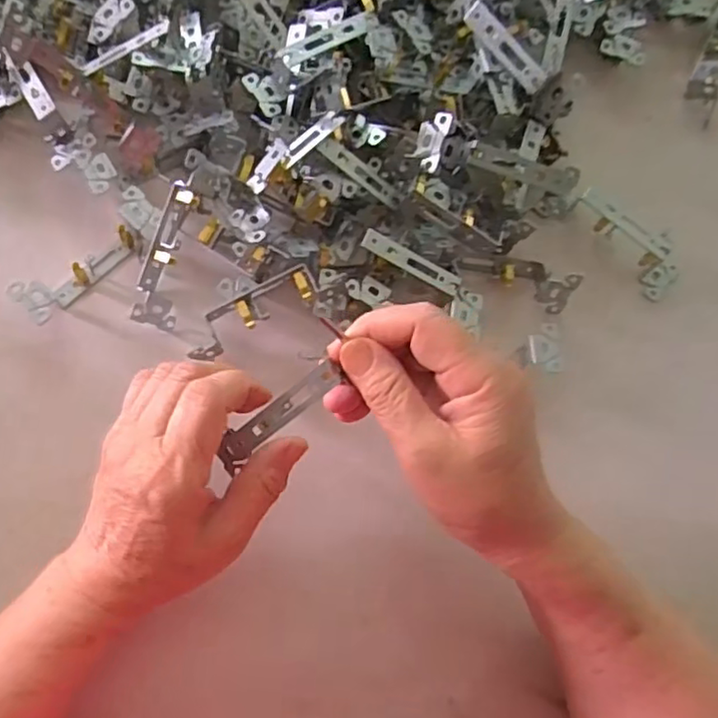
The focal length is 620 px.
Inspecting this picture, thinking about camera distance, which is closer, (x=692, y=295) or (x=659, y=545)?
(x=659, y=545)

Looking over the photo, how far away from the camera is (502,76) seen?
1.490ft

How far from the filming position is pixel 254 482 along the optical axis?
29.2cm

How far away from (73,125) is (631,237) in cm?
38.9

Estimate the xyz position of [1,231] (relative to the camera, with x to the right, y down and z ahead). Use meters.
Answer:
(-0.244, -0.086, 0.402)

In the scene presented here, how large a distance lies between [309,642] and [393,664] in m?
0.052

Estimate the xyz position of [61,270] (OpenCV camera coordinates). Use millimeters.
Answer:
(-200, -59, 398)

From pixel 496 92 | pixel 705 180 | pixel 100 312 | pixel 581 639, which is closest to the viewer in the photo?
pixel 581 639

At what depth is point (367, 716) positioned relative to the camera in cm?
34.4

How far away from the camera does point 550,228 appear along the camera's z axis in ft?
1.561

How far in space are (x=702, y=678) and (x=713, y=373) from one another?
22.5 cm

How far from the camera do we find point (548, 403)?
0.446 meters

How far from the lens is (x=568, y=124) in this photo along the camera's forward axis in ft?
1.717

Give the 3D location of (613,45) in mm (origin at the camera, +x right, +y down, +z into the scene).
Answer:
(172, -214, 508)

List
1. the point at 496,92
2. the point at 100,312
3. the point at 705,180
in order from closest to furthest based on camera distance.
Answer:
the point at 100,312, the point at 496,92, the point at 705,180

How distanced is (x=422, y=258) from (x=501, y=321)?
7.8 cm

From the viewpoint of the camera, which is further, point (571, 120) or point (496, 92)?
point (571, 120)

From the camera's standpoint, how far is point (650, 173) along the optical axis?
20.01 inches

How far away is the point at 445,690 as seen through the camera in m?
0.353

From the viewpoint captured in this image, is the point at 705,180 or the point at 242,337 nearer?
the point at 242,337

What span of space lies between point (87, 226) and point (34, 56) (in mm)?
104

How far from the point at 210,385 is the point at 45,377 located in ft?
0.537

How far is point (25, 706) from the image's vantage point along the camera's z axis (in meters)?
0.255
